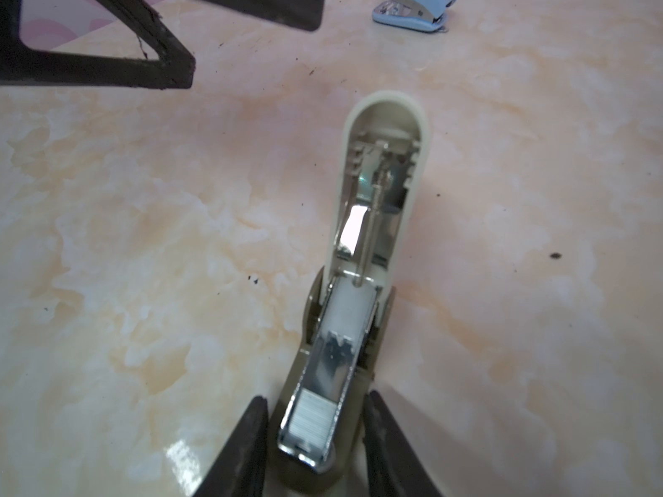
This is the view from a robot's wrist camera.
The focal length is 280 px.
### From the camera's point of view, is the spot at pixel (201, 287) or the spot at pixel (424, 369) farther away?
The spot at pixel (201, 287) is deeper.

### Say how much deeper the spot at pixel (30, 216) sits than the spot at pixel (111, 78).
Around 42 mm deeper.

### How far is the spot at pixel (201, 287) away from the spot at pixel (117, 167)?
I'd say 107 mm.

